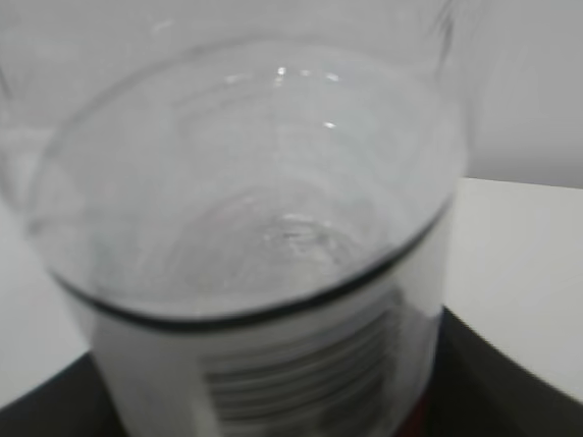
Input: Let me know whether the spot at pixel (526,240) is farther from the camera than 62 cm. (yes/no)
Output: no
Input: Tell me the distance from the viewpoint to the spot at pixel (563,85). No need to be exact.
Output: 35 cm
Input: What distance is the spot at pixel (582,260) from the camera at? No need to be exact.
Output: 31 cm
